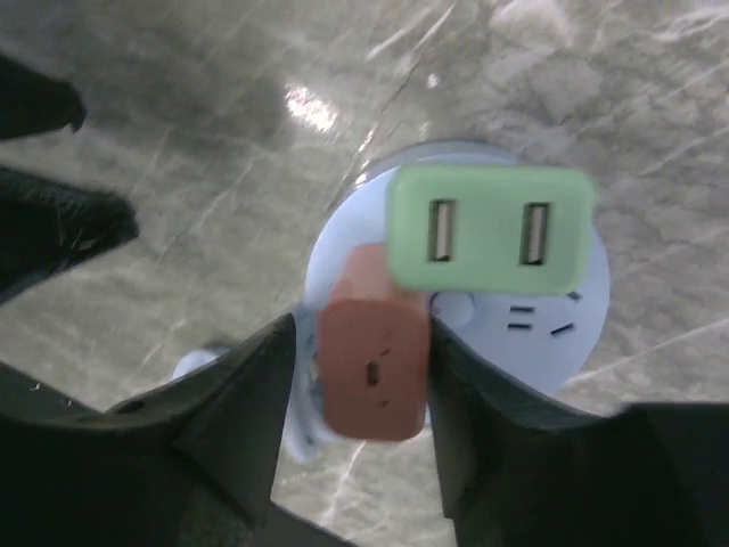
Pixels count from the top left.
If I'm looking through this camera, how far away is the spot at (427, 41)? 14.2 cm
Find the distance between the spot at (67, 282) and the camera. 21.7 cm
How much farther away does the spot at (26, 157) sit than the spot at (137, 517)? 12.7 cm
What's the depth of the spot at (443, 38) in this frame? 14.1 cm
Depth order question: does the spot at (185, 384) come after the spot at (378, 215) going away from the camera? No
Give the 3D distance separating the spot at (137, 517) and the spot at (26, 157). 18.9 cm
